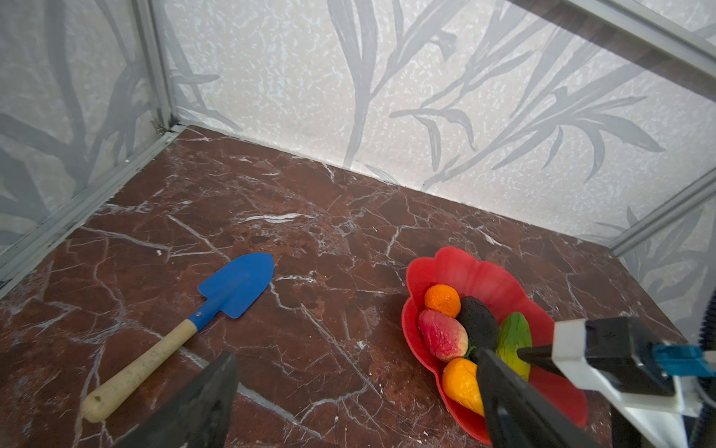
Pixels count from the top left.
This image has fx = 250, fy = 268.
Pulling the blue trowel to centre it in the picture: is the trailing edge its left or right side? Left
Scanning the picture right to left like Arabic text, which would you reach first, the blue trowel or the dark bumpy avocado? The dark bumpy avocado
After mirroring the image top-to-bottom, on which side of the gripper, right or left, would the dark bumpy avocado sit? Right
